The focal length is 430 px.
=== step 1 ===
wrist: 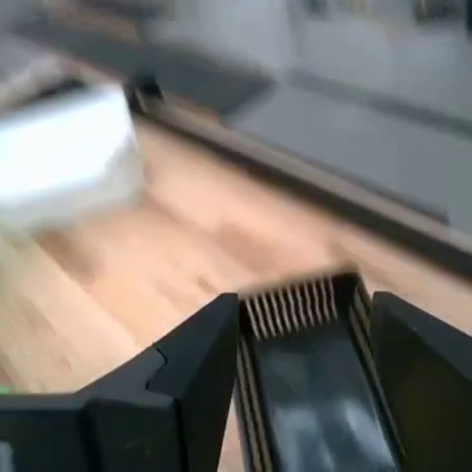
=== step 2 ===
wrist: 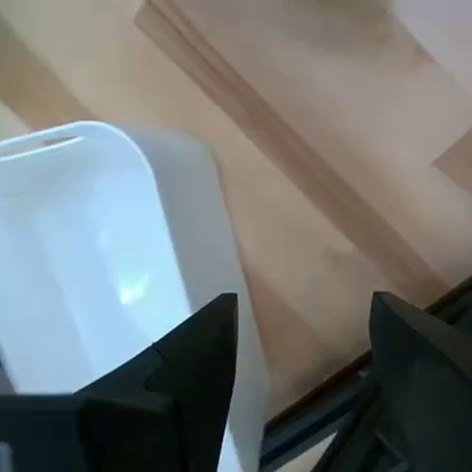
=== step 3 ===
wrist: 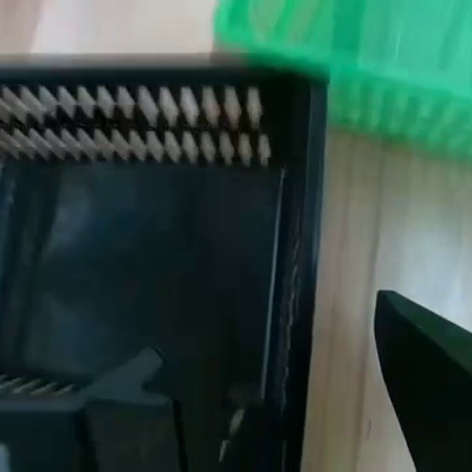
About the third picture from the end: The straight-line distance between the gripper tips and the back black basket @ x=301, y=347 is 25 centimeters.
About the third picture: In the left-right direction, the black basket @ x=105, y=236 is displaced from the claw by 8 centimeters left.
